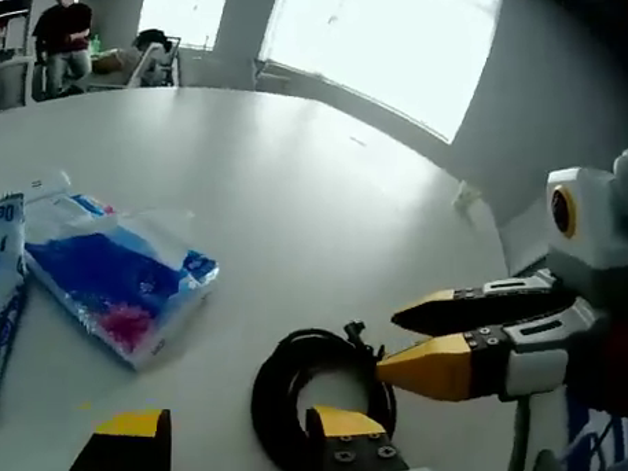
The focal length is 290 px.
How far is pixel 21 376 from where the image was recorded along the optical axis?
95 mm

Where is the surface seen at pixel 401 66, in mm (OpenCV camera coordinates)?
(684, -1207, 1772)

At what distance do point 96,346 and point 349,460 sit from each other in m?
0.171

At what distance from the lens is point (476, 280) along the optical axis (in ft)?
1.438

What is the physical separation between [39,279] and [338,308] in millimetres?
258

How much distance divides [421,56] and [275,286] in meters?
2.088

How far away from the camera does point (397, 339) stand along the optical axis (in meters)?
0.249

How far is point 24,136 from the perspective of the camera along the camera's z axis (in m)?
0.319

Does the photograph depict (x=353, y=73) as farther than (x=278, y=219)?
Yes

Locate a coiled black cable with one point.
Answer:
(315,393)

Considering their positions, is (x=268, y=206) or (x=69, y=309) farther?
(x=268, y=206)

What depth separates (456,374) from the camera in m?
0.103

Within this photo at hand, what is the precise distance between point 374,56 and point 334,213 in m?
2.011

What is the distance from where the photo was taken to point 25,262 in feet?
0.484

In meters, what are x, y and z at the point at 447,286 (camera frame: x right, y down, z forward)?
(0.186, 0.062, 0.367)

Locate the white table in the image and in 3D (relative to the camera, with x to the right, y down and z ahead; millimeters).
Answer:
(281,201), at (-40, -43, 362)

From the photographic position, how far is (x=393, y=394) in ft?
0.654

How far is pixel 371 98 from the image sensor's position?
6.607 feet

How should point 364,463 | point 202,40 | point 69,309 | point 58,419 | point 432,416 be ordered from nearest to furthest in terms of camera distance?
point 364,463
point 58,419
point 69,309
point 432,416
point 202,40
